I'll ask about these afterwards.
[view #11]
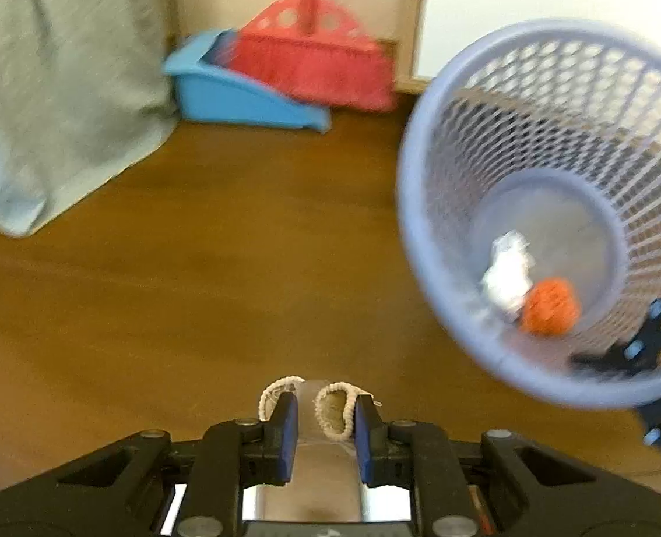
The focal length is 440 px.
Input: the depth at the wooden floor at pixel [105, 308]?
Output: The wooden floor at pixel [105, 308] has a depth from the camera of 39.3 cm.
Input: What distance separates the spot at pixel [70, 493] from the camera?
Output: As far as I can tell, the spot at pixel [70, 493] is 6.0 cm from the camera.
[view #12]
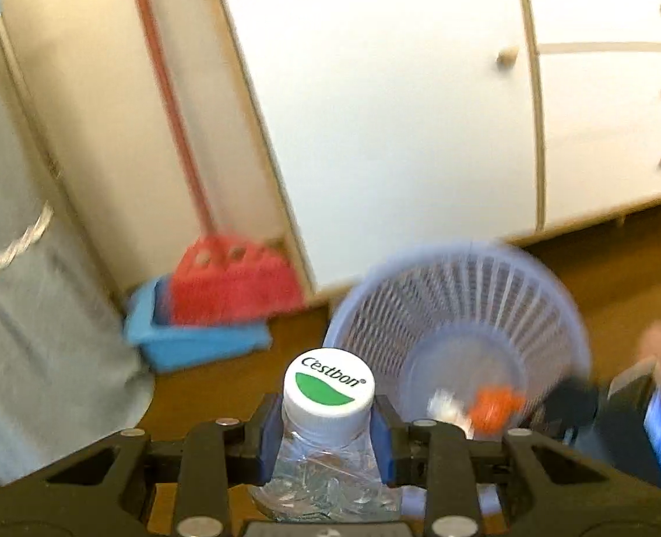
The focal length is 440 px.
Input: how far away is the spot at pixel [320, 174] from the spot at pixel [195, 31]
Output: The vector from the spot at pixel [195, 31] to the spot at pixel [320, 174] has a length of 40.7 cm.
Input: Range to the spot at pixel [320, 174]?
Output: The spot at pixel [320, 174] has a depth from the camera of 56.1 cm.
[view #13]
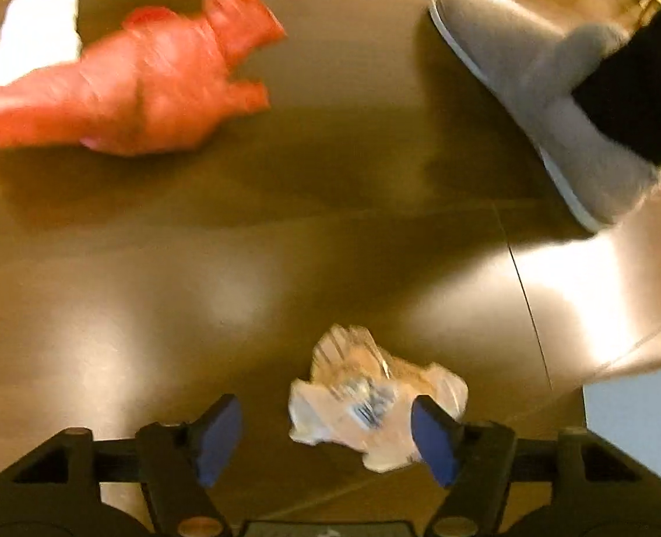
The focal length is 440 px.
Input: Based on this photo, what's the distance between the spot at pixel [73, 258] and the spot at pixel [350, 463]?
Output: In the real scene, the spot at pixel [73, 258] and the spot at pixel [350, 463] are separated by 16.0 cm, point to point.
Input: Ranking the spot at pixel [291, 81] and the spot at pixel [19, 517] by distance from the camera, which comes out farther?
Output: Between the spot at pixel [291, 81] and the spot at pixel [19, 517], the object deeper in the scene is the spot at pixel [291, 81].
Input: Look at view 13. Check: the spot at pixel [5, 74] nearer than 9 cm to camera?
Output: no
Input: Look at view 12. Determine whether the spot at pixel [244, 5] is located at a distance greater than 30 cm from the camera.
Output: yes
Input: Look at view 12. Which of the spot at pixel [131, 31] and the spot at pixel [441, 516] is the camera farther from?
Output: For the spot at pixel [131, 31] versus the spot at pixel [441, 516], the deeper object is the spot at pixel [131, 31].
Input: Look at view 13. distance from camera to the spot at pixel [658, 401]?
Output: The camera is separated from the spot at pixel [658, 401] by 19.1 cm.
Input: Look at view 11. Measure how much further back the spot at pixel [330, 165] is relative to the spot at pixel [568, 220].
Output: Compared with the spot at pixel [568, 220], the spot at pixel [330, 165] is farther from the lens by 20.0 cm.
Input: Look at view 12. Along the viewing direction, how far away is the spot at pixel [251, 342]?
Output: The distance between the lens and the spot at pixel [251, 342] is 75.4 cm.
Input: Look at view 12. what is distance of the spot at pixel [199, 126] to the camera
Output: In camera coordinates, the spot at pixel [199, 126] has a depth of 76.1 cm.
